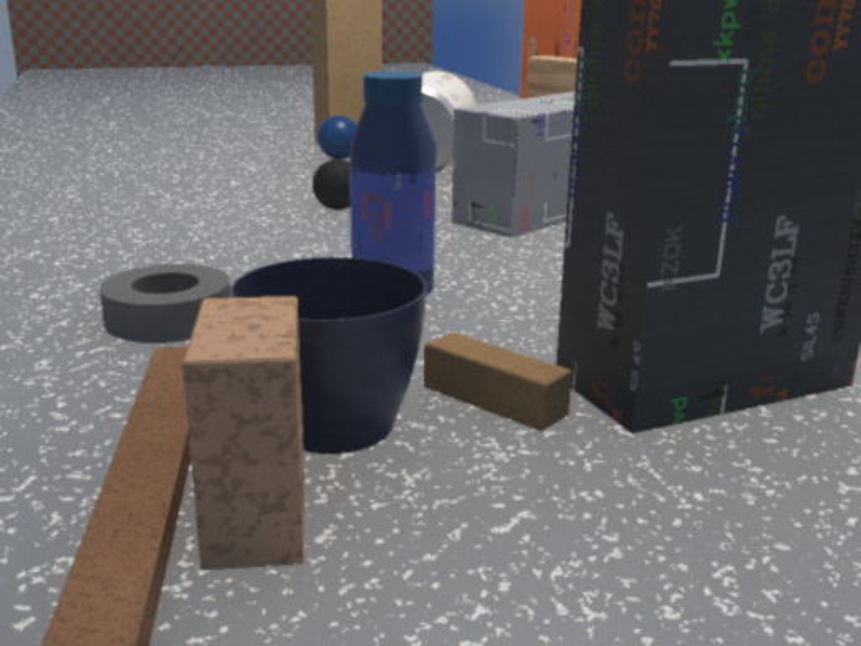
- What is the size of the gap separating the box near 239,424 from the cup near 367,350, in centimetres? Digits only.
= 0.5
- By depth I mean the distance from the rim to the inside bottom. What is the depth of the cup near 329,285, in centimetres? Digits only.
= 5.1
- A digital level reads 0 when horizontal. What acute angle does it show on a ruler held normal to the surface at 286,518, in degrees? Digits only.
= 0
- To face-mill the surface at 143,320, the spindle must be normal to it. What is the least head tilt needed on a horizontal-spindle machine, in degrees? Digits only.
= 0
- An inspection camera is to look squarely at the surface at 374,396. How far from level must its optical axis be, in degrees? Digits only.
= 14
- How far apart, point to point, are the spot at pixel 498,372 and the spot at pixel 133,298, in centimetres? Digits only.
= 18.0
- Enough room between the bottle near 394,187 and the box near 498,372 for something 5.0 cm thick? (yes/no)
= Yes
